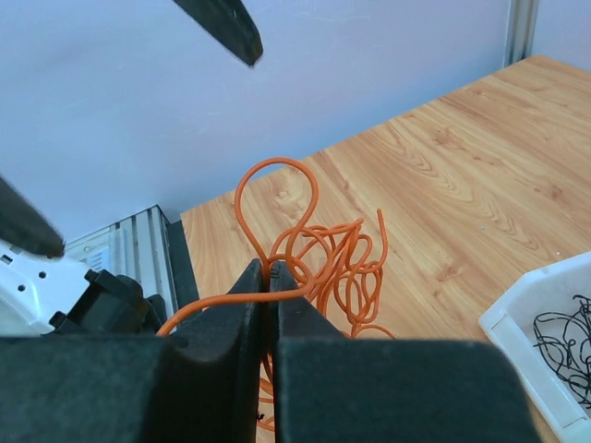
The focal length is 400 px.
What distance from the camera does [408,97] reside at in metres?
0.736

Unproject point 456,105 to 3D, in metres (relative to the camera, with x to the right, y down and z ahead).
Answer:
(0.275, -0.198, 0.681)

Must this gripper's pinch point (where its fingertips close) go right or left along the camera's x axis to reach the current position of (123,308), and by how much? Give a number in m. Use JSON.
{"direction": "left", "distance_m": 0.154}

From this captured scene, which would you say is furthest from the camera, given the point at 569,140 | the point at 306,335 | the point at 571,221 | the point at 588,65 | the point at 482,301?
the point at 588,65

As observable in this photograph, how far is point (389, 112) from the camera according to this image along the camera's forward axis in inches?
29.09

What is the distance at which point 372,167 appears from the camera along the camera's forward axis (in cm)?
62.3

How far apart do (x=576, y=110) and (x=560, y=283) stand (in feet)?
1.242

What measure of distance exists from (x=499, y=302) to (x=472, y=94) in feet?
1.503

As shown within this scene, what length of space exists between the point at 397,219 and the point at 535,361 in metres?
0.244

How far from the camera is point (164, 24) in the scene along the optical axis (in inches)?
20.92

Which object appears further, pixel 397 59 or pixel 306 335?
pixel 397 59

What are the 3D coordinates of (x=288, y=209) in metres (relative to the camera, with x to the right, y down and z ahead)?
(-0.011, -0.019, 0.605)

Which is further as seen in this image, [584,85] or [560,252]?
[584,85]

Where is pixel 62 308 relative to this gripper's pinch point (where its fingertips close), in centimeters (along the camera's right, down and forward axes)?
(-19.4, 5.7, 19.1)

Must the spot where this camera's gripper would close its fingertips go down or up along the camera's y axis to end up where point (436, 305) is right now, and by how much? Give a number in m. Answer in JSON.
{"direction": "down", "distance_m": 0.072}

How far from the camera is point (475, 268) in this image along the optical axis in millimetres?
453

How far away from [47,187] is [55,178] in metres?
0.021

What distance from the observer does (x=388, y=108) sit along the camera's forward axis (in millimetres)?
732

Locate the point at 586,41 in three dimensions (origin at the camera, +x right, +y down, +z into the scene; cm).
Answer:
(46.3, -28.7, 63.4)

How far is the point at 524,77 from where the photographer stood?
2.248 ft

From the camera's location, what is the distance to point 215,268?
0.556 metres

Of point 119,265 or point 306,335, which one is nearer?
point 306,335

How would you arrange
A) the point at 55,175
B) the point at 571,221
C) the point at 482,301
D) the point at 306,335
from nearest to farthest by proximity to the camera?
the point at 306,335
the point at 482,301
the point at 571,221
the point at 55,175

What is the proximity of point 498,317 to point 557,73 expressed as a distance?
20.59 inches

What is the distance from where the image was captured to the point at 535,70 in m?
0.692

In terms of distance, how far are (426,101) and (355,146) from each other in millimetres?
195

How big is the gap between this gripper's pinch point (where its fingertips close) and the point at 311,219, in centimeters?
42.9
